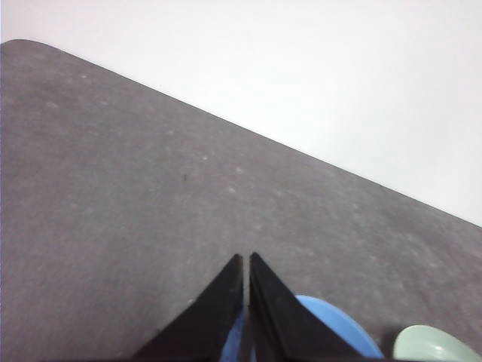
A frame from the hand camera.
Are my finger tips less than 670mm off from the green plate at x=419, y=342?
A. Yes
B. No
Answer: A.
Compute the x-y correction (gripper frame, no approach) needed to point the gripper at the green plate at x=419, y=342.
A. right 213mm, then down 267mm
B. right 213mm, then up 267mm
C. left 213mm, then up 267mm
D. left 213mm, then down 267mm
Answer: A.
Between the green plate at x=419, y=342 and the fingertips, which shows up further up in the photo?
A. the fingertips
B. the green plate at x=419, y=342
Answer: A.
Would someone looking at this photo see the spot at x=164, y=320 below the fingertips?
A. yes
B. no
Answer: A.
